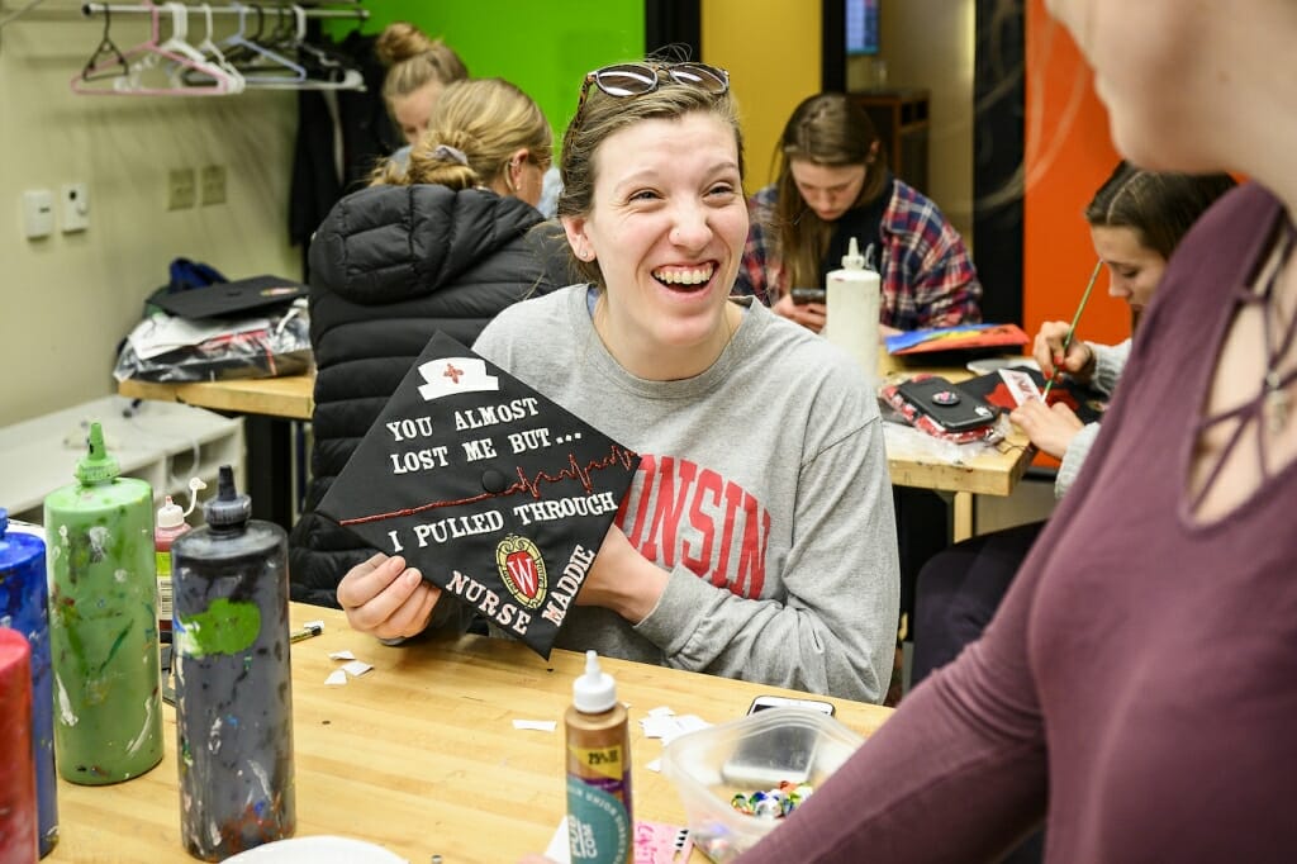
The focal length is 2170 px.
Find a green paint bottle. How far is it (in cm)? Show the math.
Position in the image: (103, 623)
Opposite edges: (98, 423), (108, 781)
Apparent size = √((108 − 98)² + (781 − 423)²) = 358 px
Physical size ≈ 28.0 cm
Distance = focal length × physical size ÷ apparent size = 2170 × 28.0 ÷ 358 = 169.7 cm
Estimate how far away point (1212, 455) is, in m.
1.20
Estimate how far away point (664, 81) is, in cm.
212.1
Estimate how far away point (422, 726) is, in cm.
182.9
